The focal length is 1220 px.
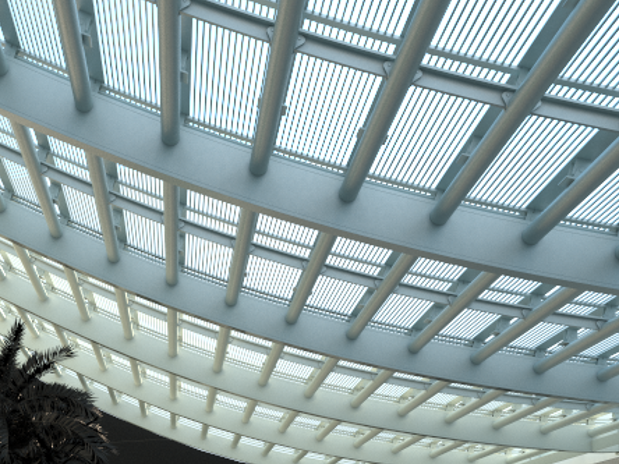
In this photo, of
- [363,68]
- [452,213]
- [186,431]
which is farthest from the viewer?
[186,431]

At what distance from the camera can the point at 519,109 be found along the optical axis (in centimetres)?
995

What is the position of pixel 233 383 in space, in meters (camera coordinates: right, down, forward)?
(-1.50, 3.02, 24.42)

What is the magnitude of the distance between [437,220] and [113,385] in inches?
743

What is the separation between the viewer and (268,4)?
33.4 ft

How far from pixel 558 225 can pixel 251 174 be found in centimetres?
320

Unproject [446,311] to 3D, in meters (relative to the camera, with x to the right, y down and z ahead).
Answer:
(1.78, 1.05, 16.23)

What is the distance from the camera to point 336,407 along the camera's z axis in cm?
2451

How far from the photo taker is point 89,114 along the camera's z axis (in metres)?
12.8

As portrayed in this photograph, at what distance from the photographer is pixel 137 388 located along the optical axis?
99.2 feet

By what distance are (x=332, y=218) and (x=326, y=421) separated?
1542 cm

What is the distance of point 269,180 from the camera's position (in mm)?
12827

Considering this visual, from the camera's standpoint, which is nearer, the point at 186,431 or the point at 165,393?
the point at 165,393

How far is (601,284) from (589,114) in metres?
3.19

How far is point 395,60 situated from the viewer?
32.1 ft

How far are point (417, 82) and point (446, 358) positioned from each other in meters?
9.29

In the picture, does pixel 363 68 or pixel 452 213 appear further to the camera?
pixel 452 213

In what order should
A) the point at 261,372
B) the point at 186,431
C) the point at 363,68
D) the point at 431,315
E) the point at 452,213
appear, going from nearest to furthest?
the point at 363,68 < the point at 452,213 < the point at 431,315 < the point at 261,372 < the point at 186,431

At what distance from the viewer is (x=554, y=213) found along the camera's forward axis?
39.4 feet

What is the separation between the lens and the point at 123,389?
30.2 meters

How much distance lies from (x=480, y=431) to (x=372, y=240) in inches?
504

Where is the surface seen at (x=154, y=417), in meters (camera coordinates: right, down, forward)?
(-4.63, 5.48, 36.07)

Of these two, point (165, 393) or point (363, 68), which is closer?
point (363, 68)
